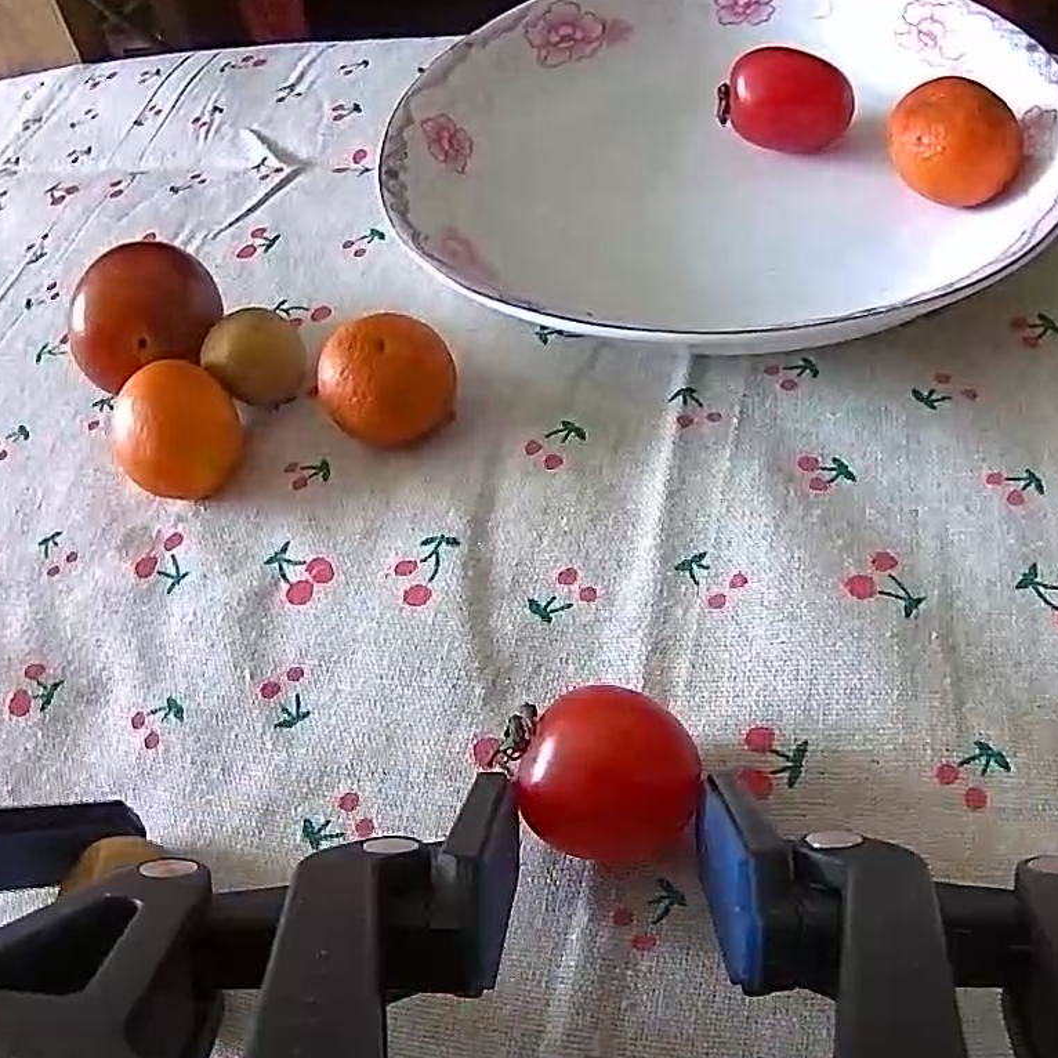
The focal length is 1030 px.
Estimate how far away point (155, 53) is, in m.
0.406
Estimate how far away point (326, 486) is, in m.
0.227
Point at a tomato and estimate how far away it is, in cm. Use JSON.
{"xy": [605, 774], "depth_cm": 13.8}
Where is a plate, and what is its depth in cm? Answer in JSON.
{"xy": [470, 227], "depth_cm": 25.2}
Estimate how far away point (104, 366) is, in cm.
23.3
